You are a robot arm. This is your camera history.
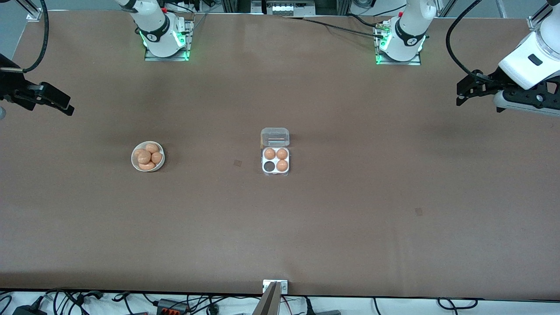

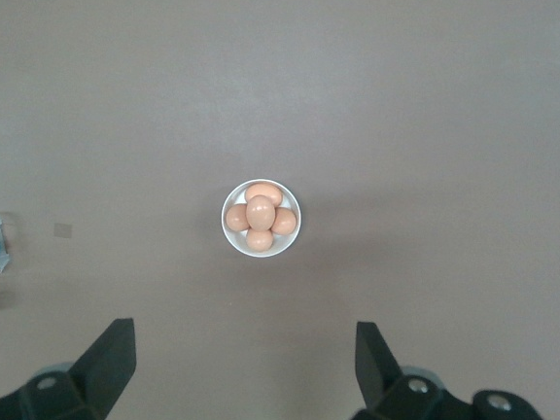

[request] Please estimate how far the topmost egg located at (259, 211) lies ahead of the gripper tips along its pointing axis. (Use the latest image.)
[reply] 38.6 centimetres
